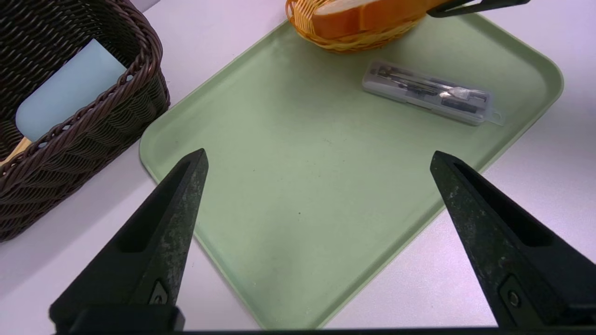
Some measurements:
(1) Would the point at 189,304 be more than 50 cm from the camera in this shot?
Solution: No.
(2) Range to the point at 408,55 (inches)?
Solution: 13.1 in.
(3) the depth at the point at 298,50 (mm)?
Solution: 351 mm.
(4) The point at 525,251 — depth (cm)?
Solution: 7.2 cm.
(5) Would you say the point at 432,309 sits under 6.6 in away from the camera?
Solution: No.
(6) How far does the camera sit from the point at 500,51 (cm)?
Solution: 32.1 cm.
